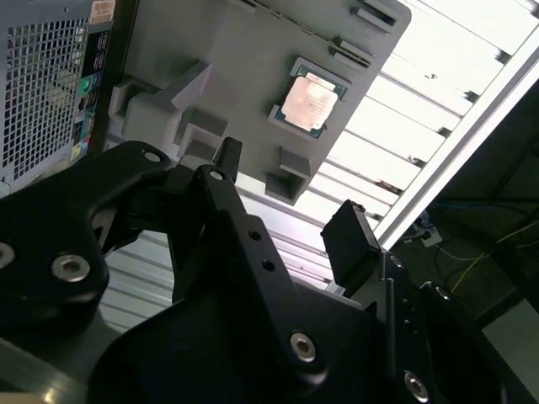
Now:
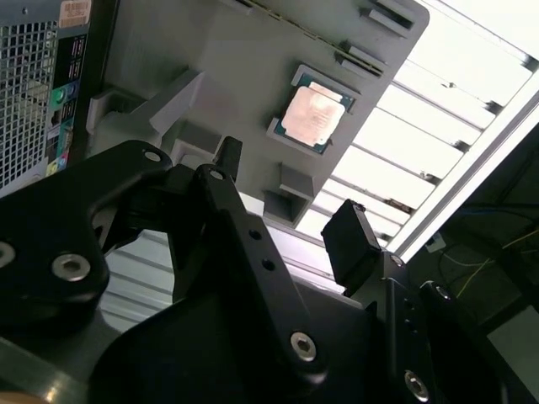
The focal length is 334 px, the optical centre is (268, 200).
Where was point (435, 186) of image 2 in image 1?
[421, 169]
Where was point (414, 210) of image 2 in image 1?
[402, 191]
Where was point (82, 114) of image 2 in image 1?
[105, 101]
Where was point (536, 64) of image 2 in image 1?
[508, 57]
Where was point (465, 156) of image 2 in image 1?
[447, 141]
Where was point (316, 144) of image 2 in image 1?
[312, 129]
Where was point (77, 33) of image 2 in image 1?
[103, 29]
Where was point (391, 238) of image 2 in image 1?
[381, 218]
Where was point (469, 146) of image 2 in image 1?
[450, 132]
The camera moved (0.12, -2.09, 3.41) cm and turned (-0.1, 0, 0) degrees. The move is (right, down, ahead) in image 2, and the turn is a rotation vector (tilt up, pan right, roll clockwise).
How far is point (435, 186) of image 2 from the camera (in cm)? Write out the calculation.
In image 1: (421, 169)
Lens distortion: small
Without the rotation = (421, 169) rotated by (0.1, 0, 0) degrees = (421, 168)
Shift in y = 168 − 186 = -18 px
Pixels from centre = 168 − 200 = -32 px
Depth = (focal length × move down − pixels from centre × move ahead) ÷ shift = (334 × (-2.09) − (-32) × 3.41) ÷ (-18) = (-698.06 − (-109.12)) ÷ (-18) = -588.94 ÷ (-18) = 32.7 cm
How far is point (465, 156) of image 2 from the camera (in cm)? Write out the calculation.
In image 1: (447, 141)
Lens distortion: small
Without the rotation = (447, 141) rotated by (0.1, 0, 0) degrees = (447, 140)
Shift in x = 447 − 465 = -18 px
Pixels from centre = 447 − 268 = 179 px
Depth = (focal length × move right − pixels from centre × move ahead) ÷ shift = (334 × 0.12 − 179 × 3.41) ÷ (-18) = (40.08 − 610.39) ÷ (-18) = -570.31 ÷ (-18) = 31.7 cm
